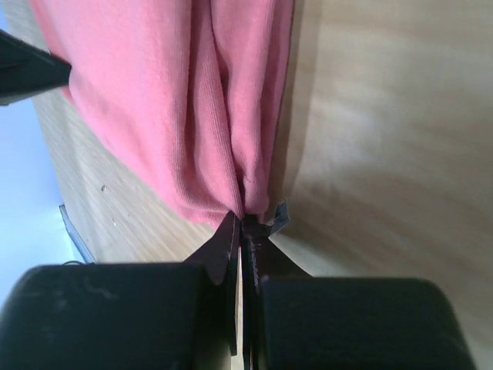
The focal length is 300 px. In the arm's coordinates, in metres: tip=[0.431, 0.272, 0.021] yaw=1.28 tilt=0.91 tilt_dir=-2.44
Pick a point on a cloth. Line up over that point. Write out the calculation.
Cloth: at (177, 82)
Going straight down, the gripper lands at: (252, 216)
Gap right in the picture ≈ -0.021 m
Gap up in the picture ≈ 0.065 m
Picture right, in the arm's axes = (cos(yaw), sin(yaw)) = (cos(1.28), sin(1.28)) = (0.287, 0.958)
Picture up, in the arm's axes = (-sin(yaw), cos(yaw)) = (-0.958, 0.287)
Move = gap right × picture right + gap up × picture up = -0.021 × (0.287, 0.958) + 0.065 × (-0.958, 0.287) = (-0.068, -0.001) m
Target = tip + move = (0.431, 0.272) + (-0.068, -0.001) = (0.363, 0.271) m
Length of the move = √((-0.068)² + (-0.001)²) = 0.068 m
Already lined up (within 0.02 m)? 0.068 ≥ 0.02, so no
